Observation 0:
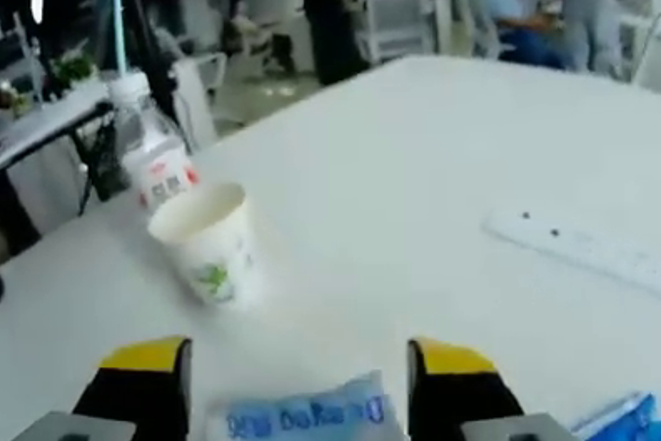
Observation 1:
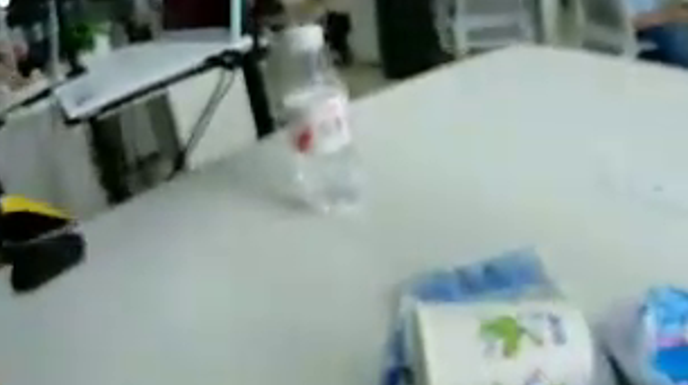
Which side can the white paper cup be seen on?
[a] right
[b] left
a
